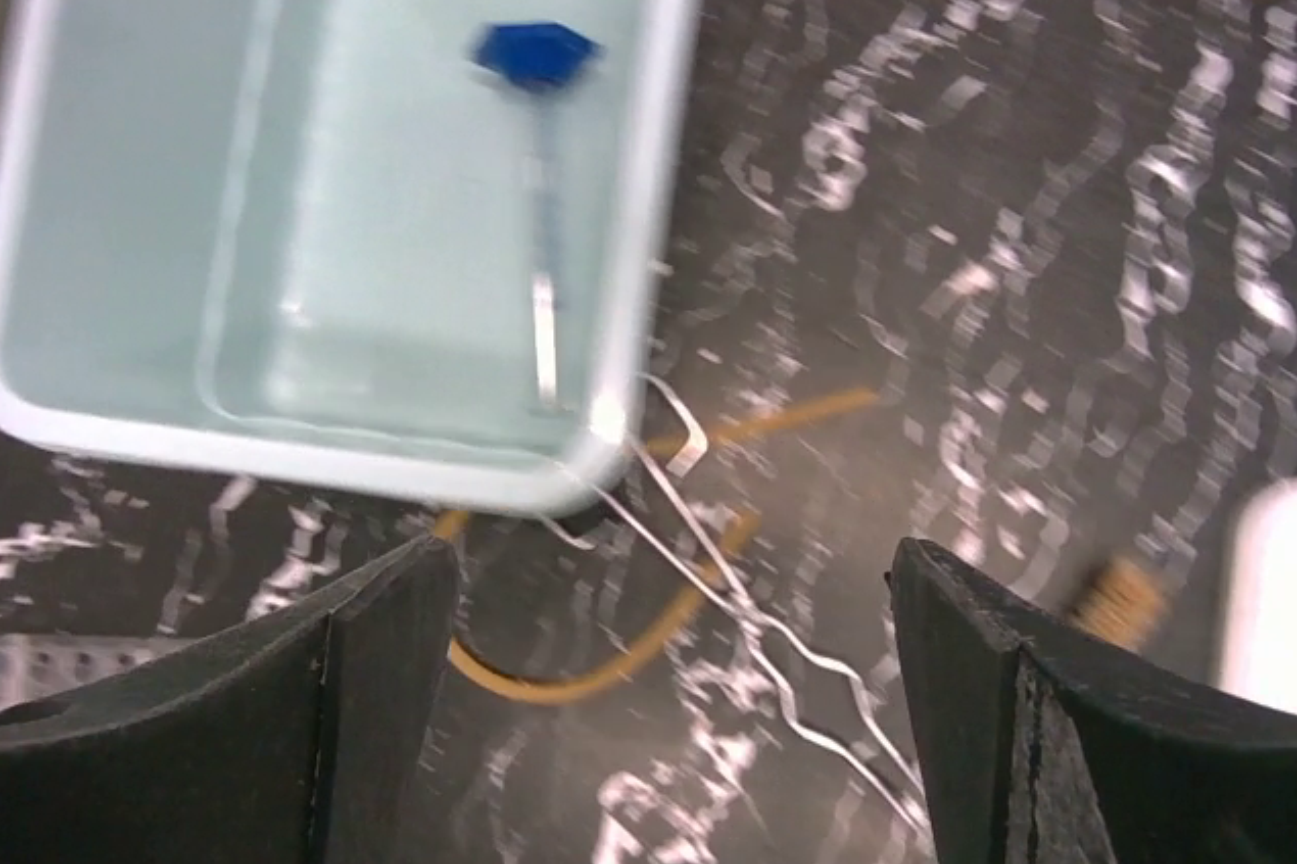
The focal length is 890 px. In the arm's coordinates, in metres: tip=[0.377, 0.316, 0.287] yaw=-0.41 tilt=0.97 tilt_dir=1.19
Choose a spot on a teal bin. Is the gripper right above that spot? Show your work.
Teal bin: at (252, 307)
Going straight down, the gripper lands at: (718, 548)
Gap right in the image ≈ -0.214 m
Gap up in the image ≈ 0.113 m
Image right, in the arm's axes = (cos(yaw), sin(yaw)) = (cos(-0.41), sin(-0.41)) = (0.917, -0.399)
Image up, in the arm's axes = (-sin(yaw), cos(yaw)) = (0.399, 0.917)
Move = gap right · image right + gap up · image up = -0.214 · (0.917, -0.399) + 0.113 · (0.399, 0.917) = (-0.151, 0.189) m
Goal = tip + move = (0.377, 0.316) + (-0.151, 0.189) = (0.226, 0.505) m
Length of the move = √((-0.151)² + 0.189²) = 0.242 m
Lined up (within 0.02 m)? 0.242 ≥ 0.02, so no
